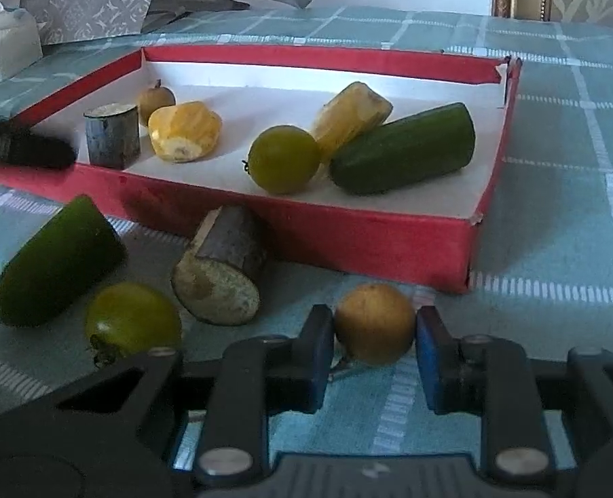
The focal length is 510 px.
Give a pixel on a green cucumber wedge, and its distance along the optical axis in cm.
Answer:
(57, 259), 19.6 cm

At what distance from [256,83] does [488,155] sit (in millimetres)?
198

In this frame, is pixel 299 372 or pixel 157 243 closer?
pixel 299 372

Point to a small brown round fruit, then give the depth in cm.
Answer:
(157, 96), 32.6 cm

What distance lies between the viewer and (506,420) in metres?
0.067

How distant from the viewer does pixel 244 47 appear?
37.5 centimetres

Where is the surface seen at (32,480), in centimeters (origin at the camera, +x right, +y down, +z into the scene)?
(-3.6, 3.0, 5.4)

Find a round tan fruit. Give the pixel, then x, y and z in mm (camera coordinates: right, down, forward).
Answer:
[376, 323], at (18, 20, 131)

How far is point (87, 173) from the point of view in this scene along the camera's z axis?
0.784 feet

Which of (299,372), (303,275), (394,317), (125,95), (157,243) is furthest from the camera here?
(125,95)

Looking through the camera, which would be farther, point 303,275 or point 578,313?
point 303,275

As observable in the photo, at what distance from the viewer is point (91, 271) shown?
21.0 centimetres

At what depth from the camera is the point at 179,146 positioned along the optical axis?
284 millimetres

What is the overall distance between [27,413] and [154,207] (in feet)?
0.568

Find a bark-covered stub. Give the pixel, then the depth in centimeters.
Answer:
[113, 137], 28.5 centimeters

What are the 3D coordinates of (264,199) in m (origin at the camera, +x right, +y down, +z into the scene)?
(-0.017, -0.019, 0.197)

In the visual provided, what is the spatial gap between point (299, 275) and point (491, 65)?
8.07 inches

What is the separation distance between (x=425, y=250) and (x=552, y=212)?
0.092 meters

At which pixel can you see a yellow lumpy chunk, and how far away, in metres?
(184, 133), 0.284 metres

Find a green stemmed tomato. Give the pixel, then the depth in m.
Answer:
(135, 320), 0.163 m

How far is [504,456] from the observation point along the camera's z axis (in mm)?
60

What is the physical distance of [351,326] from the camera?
5.23 inches

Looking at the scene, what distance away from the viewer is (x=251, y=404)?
7.5 cm
